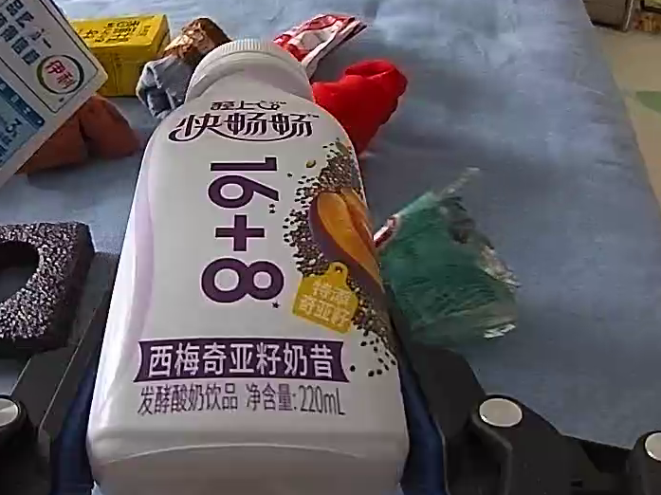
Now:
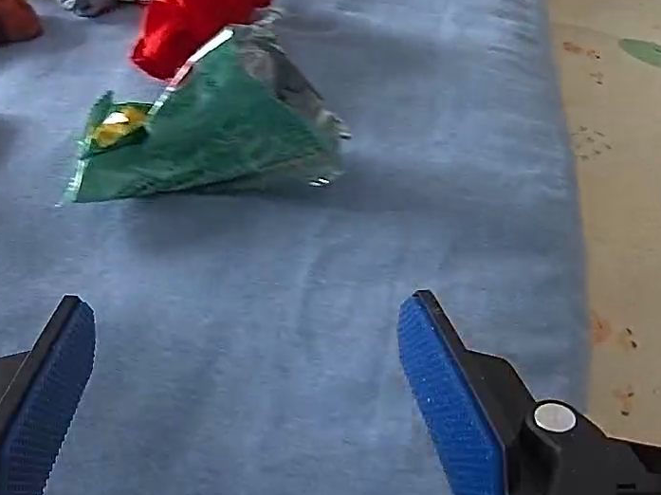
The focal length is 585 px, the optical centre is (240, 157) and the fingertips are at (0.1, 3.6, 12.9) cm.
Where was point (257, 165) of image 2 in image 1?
[430, 319]
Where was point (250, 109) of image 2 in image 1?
[436, 268]
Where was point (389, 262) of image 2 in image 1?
[564, 404]
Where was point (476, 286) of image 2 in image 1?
[635, 416]
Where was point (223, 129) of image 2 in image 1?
[403, 286]
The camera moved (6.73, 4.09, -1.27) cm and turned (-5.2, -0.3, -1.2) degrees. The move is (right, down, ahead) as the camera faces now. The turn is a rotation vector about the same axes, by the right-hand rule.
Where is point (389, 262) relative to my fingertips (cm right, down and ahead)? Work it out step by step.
In image 1: (564, 404)
Lens distortion: too large to triangulate
Estimated depth ≈ 19.7 cm
Right of the camera ≈ 5.2 cm
Down from the camera ≈ 3.7 cm
Offset = (right, down, depth) - fingertips = (5.2, 3.7, 19.7) - (0.1, 3.6, 12.9) = (5.1, 0.1, 6.8) cm
Would the fingertips close on that exact spot? no
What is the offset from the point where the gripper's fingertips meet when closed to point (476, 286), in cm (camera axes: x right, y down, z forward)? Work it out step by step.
In image 1: (635, 416)
Lens distortion: too large to triangulate
Estimated depth ≈ 18.7 cm
Right of the camera ≈ 8.1 cm
Down from the camera ≈ 4.5 cm
Offset = (right, down, depth) - fingertips = (8.1, 4.5, 18.7) - (0.1, 3.6, 12.9) = (8.0, 0.9, 5.8) cm
Would the fingertips close on that exact spot? no
